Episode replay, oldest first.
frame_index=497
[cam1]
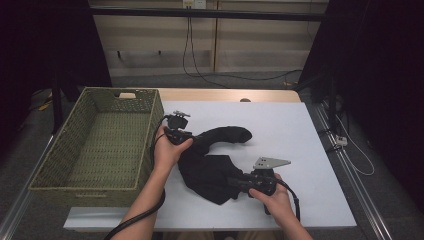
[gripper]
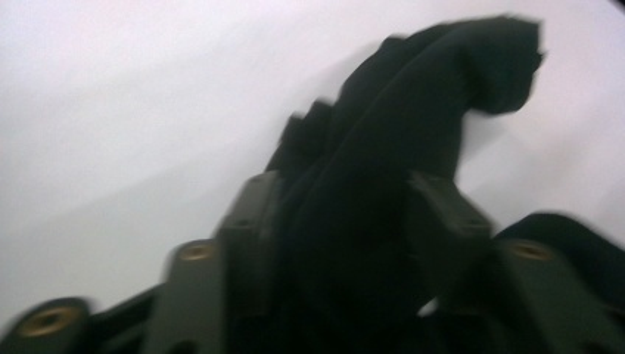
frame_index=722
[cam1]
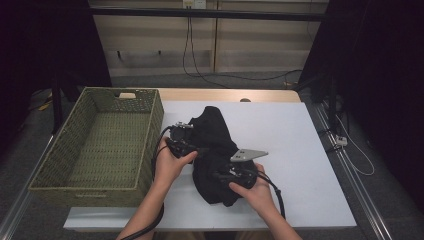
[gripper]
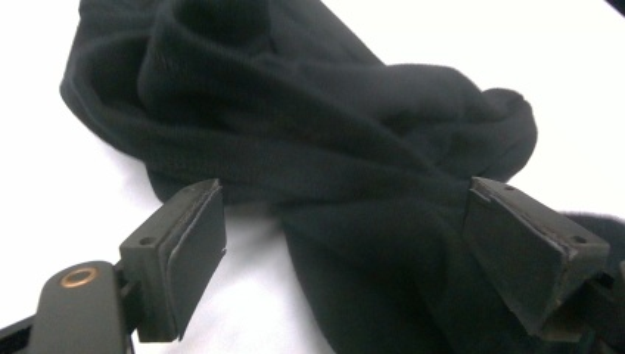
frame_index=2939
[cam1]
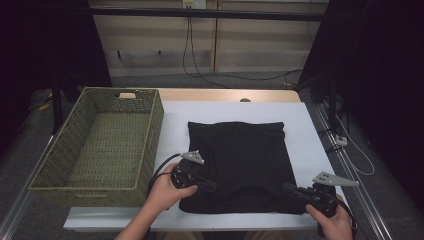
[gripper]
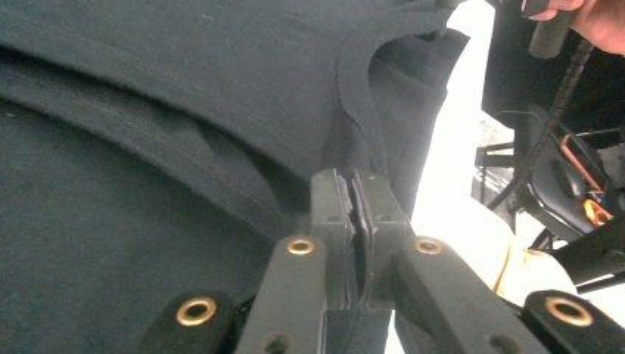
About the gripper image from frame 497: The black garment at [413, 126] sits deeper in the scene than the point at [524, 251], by 51 mm.
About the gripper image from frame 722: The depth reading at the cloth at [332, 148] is 133 mm.
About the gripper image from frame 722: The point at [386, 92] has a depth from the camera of 153 mm.
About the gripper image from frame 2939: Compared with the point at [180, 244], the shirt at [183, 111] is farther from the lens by 29 mm.
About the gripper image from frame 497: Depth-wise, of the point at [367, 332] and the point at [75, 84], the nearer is the point at [367, 332].
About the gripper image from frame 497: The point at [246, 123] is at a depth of 178 mm.
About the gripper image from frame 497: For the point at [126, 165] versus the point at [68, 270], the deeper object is the point at [126, 165].
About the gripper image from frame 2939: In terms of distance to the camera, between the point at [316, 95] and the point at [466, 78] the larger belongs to the point at [466, 78].
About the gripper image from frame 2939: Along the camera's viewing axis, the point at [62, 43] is 130 mm out.
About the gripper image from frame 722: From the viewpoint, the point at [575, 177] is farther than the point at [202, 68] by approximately 112 mm.
